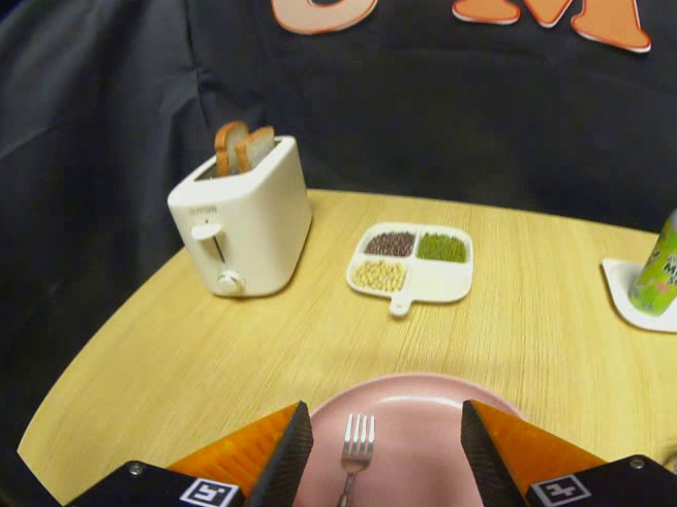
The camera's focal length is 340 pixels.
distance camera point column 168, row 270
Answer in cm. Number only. 50.9
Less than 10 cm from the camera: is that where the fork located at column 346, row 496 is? no
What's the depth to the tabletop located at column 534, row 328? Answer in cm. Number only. 32.6
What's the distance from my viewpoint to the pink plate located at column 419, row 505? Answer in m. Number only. 0.184
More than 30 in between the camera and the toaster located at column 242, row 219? no
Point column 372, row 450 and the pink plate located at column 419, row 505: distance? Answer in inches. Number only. 2.7
